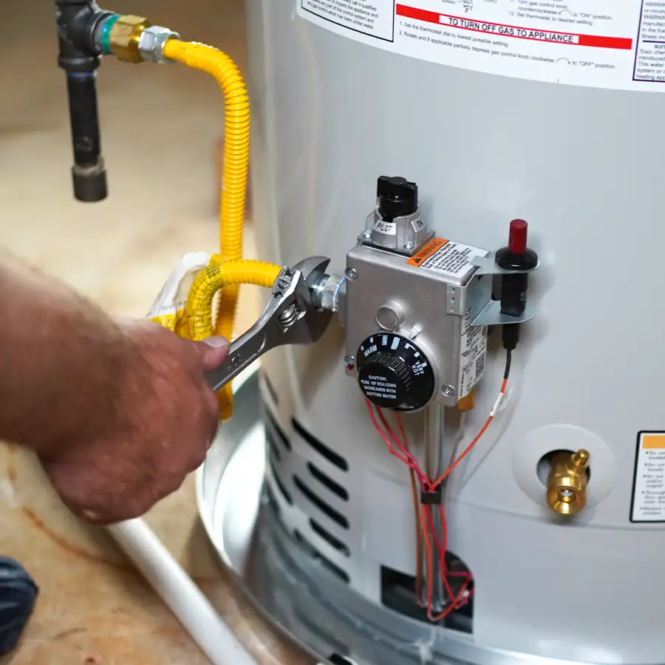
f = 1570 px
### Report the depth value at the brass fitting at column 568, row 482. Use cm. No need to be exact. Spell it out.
One hundred six centimetres

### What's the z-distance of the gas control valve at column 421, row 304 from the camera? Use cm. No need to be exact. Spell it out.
Ninety-nine centimetres

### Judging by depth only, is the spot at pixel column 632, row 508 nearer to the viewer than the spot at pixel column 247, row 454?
Yes

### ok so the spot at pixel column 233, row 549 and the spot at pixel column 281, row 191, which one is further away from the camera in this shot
The spot at pixel column 233, row 549

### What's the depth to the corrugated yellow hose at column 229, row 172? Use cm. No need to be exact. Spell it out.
One hundred twelve centimetres

